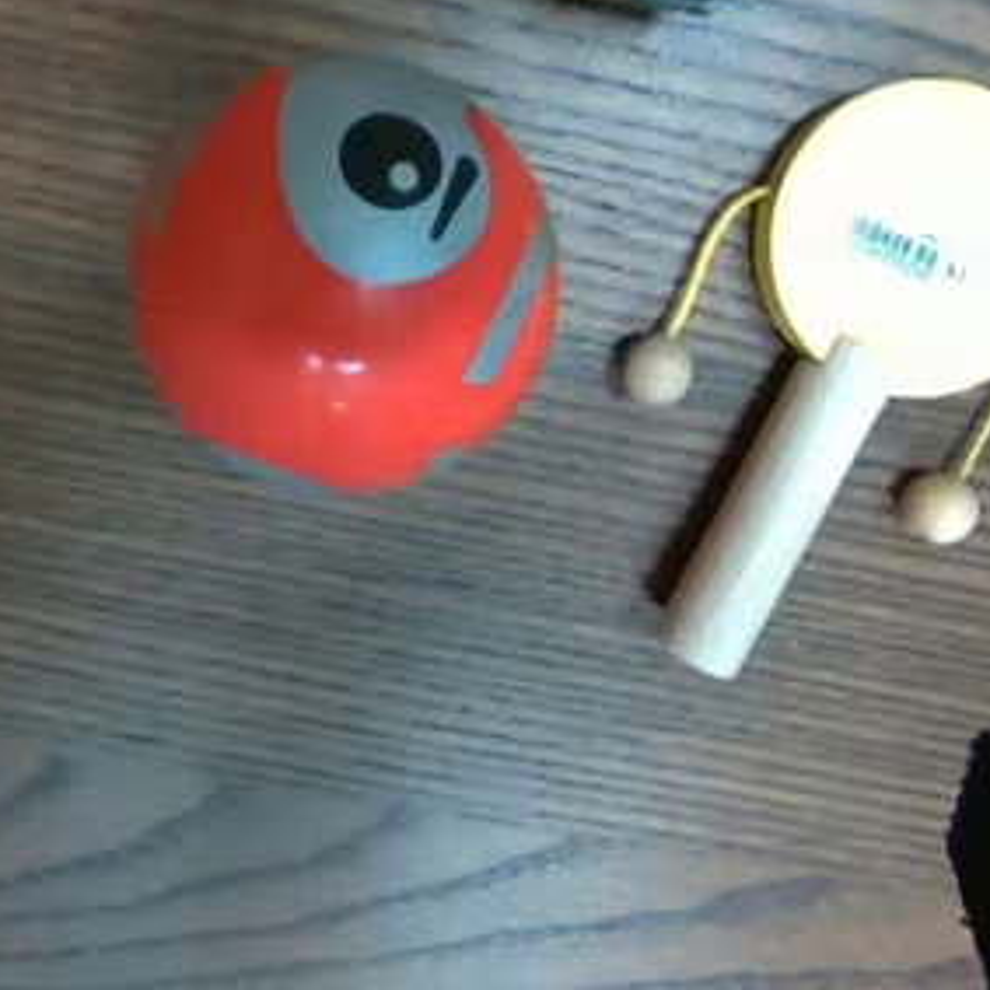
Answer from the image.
width of the red ball-shaped toy at <348, 260> in scene - 5 centimetres.
larger camera distance the red ball-shaped toy at <348, 260> or the small yellow drum rattle at <914, 201> - The small yellow drum rattle.
